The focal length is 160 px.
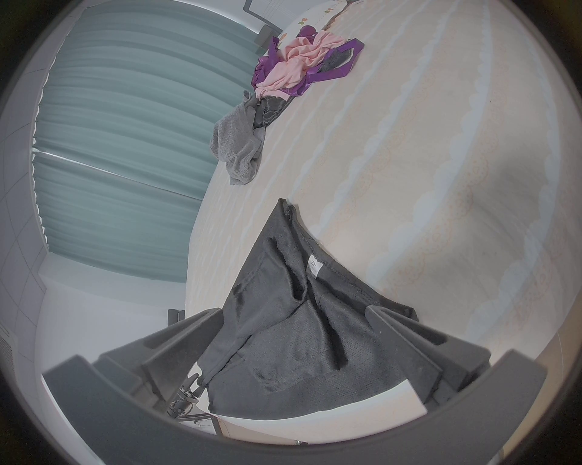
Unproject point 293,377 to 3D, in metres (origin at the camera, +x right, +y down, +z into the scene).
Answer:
(0.003, 0.143, 0.122)

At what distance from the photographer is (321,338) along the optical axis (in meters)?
0.12

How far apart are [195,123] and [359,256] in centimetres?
165.0

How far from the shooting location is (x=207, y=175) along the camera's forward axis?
1443 millimetres

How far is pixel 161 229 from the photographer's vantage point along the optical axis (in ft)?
5.14

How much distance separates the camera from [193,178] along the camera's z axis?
55.18 inches

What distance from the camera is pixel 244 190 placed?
0.38 metres

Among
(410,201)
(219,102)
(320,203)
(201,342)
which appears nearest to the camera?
(201,342)

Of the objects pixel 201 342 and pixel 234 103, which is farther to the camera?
pixel 234 103

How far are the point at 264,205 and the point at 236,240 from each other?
11.9cm

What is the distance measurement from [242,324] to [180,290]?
2.71 meters

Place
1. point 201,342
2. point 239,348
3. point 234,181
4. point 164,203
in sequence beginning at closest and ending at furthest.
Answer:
point 201,342 → point 239,348 → point 234,181 → point 164,203

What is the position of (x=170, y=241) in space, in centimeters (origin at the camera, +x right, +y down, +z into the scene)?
(-154.6, 10.7, 171.7)

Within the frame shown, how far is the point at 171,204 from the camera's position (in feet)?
4.76

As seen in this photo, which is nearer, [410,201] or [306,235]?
[410,201]

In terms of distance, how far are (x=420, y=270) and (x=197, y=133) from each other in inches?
66.67

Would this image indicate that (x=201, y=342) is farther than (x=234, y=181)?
No

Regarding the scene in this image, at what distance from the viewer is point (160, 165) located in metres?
1.17

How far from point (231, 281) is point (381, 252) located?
302mm

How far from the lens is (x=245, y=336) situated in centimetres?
20.7

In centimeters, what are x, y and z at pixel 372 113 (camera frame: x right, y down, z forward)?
(9.1, -13.4, 13.7)

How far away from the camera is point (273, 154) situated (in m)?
0.30

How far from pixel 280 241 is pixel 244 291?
110 mm
